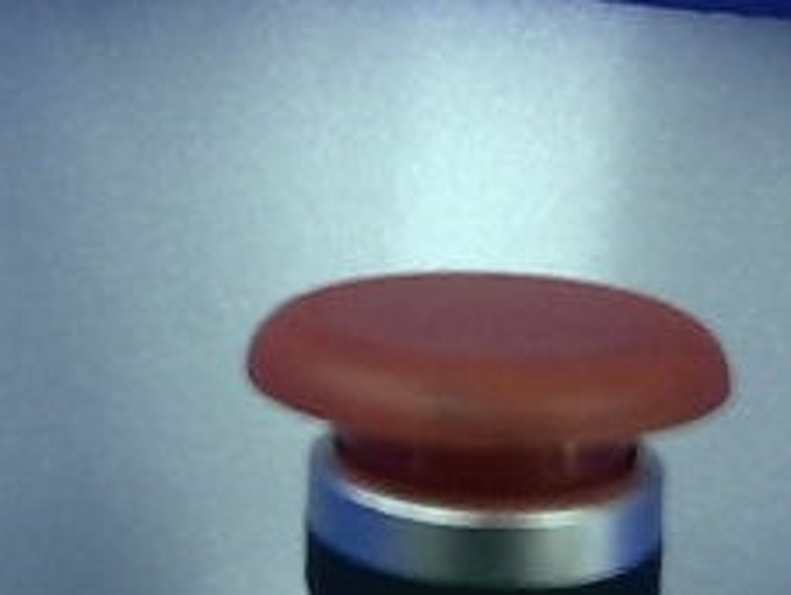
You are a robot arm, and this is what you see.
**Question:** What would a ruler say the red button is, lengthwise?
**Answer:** 4.1 cm

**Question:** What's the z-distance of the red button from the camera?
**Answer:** 13.2 cm

